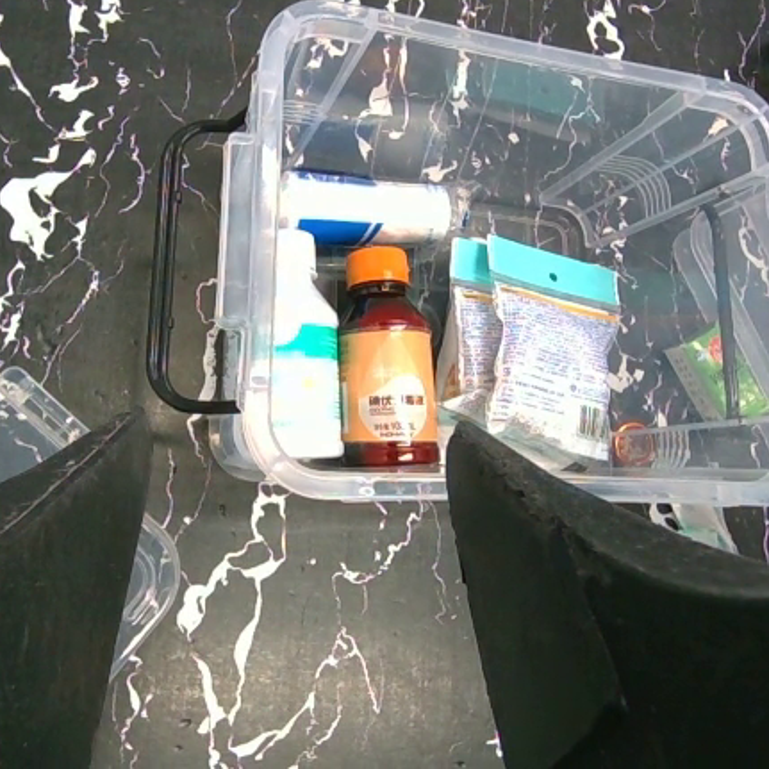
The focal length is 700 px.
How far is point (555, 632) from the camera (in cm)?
8.4
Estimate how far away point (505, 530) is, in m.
0.105
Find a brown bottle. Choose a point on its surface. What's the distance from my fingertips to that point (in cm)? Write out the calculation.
Where the fingertips would meet: at (294, 435), depth ~ 14.9 cm
Brown bottle: at (384, 332), depth ~ 30.5 cm
Forward = object depth - fingertip depth = 30.5 - 14.9 = 15.6 cm
Right of the fingertips ~ 3.7 cm
Down from the fingertips ~ -2.5 cm
Distance = sqrt(forward**2 + right**2 + down**2) = sqrt(15.6**2 + 3.7**2 + (-2.5)**2) = 16.2 cm
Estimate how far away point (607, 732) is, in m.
0.071
